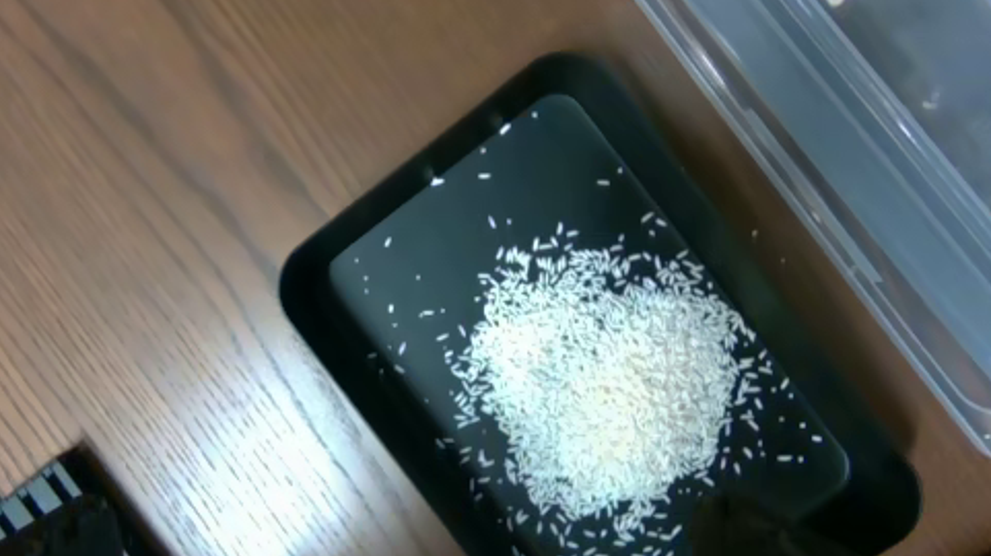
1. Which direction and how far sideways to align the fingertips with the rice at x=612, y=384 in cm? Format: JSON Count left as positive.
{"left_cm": -11.0}
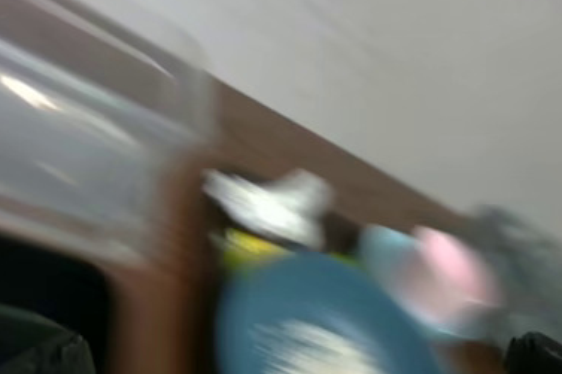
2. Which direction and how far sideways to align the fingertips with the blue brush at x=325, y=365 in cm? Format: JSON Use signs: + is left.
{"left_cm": -2.0}
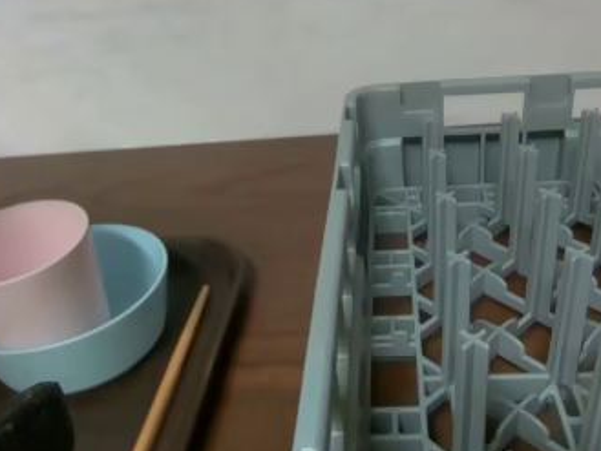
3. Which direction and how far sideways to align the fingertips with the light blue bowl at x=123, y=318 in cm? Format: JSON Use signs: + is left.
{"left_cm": 12.1}
